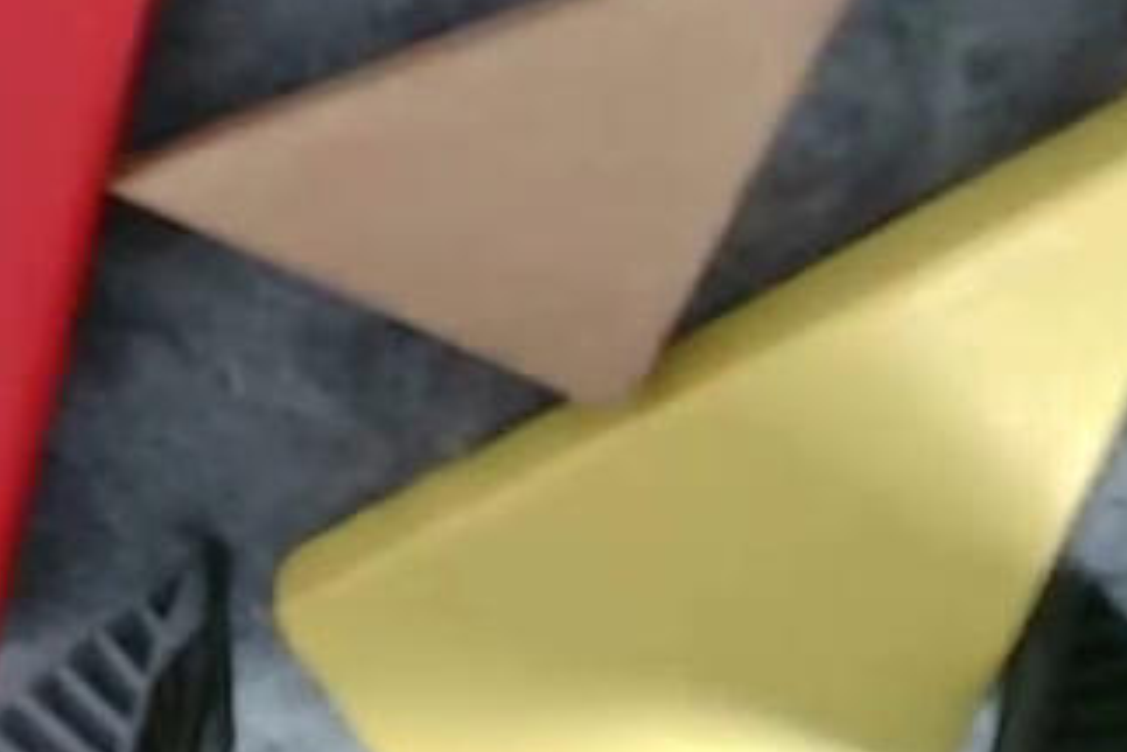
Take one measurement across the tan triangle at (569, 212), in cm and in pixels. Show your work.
Actual span ≈ 2.6 cm
Edges: (498, 17), (632, 382)
Span in the image = √((632 − 498)² + (382 − 17)²) = 389 px
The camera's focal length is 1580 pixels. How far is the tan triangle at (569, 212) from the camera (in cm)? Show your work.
Distance = focal length × actual span / span in the image = 1580 × 2.6 / 389 = 10.6 cm
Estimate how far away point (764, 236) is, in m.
0.109
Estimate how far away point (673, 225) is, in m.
0.099
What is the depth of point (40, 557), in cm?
12.1
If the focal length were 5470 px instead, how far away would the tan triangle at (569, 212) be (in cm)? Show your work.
Distance = focal length × actual span / span in the image = 5470 × 2.6 / 389 = 36.6 cm
